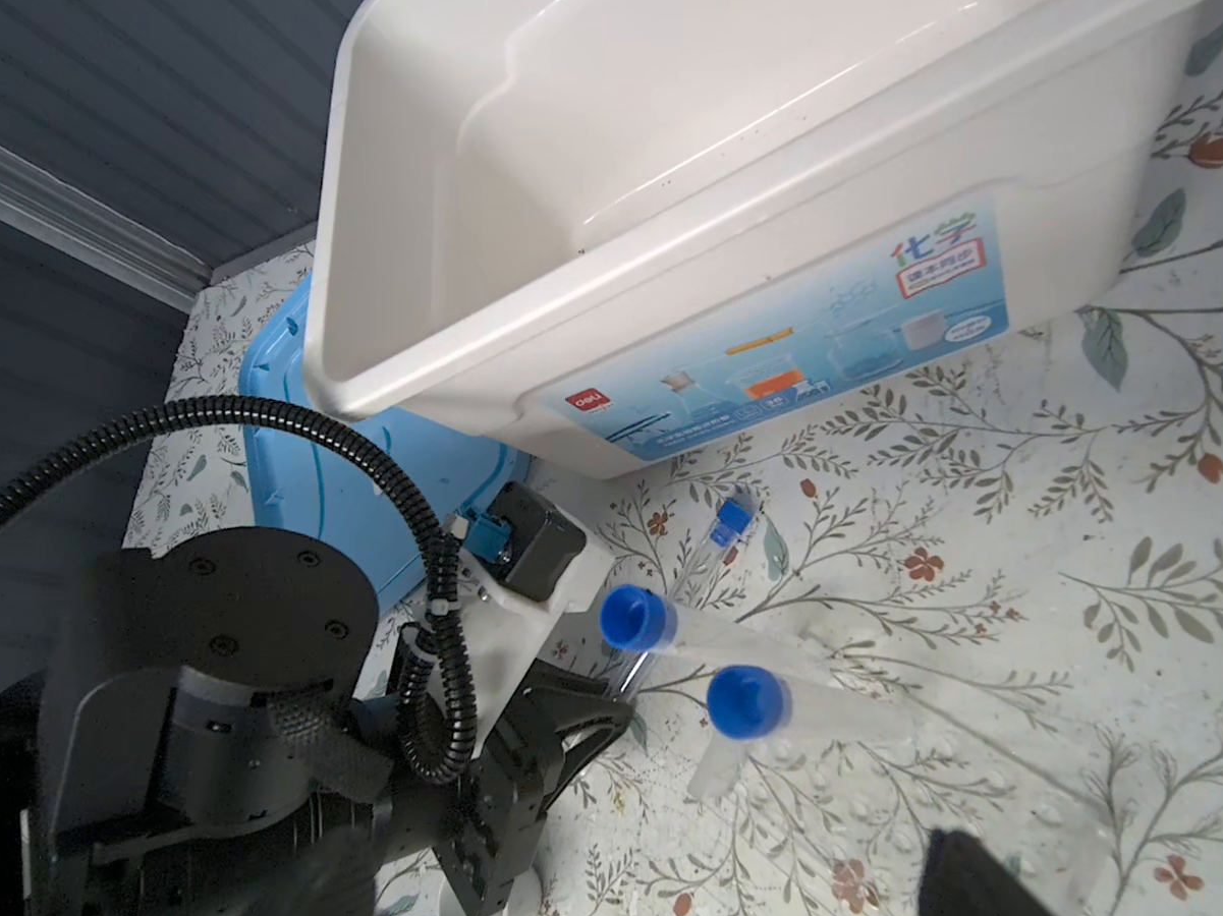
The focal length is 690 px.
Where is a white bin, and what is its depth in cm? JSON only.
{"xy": [740, 135], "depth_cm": 41.0}
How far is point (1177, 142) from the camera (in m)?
0.29
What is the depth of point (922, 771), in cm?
27.5
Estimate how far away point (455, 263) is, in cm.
36.5
